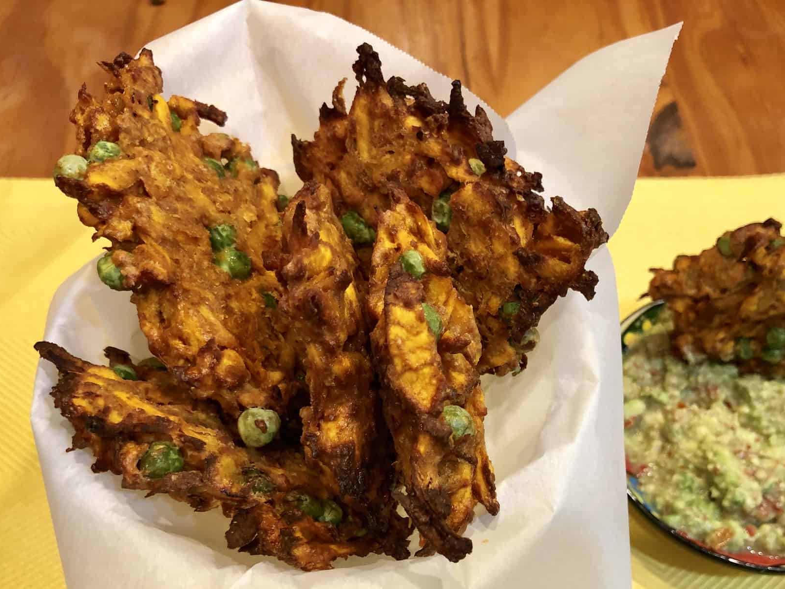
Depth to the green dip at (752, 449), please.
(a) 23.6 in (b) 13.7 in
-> b
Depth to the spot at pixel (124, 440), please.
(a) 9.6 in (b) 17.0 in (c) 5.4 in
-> a
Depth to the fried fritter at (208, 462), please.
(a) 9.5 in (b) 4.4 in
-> a
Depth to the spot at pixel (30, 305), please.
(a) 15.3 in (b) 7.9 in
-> a
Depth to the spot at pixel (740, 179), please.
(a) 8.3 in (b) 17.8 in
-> b
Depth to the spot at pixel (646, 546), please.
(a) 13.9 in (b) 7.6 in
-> a
